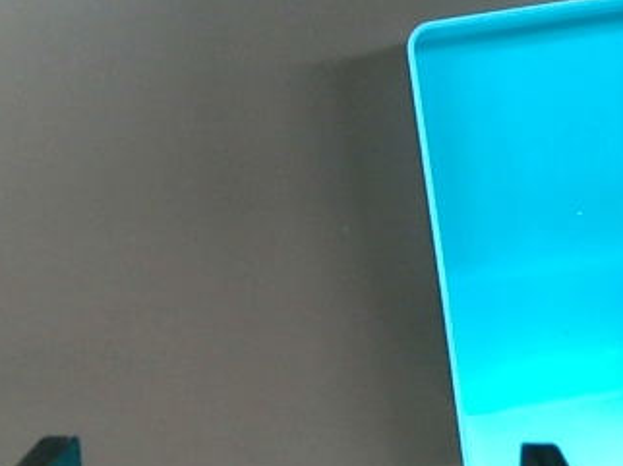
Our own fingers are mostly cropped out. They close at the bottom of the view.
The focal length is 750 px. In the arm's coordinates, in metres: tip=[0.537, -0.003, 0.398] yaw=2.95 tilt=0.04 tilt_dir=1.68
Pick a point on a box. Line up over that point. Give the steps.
Box: pixel (616, 159)
Where the gripper would land: (329, 189)
Error right in the image ≈ 0.205 m
Error up in the image ≈ 0.017 m
Image right, in the arm's axes = (cos(yaw), sin(yaw)) = (cos(2.95), sin(2.95)) = (-0.982, 0.190)
Image up, in the arm's axes = (-sin(yaw), cos(yaw)) = (-0.190, -0.982)
Move = error right × image right + error up × image up = 0.205 × (-0.982, 0.190) + 0.017 × (-0.190, -0.982) = (-0.205, 0.022) m
Goal = tip + move = (0.537, -0.003) + (-0.205, 0.022) = (0.332, 0.019) m
Distance to move = √((-0.205)² + 0.022²) = 0.206 m
Lined up before moving (within 0.02 m)? 0.206 ≥ 0.02, so no
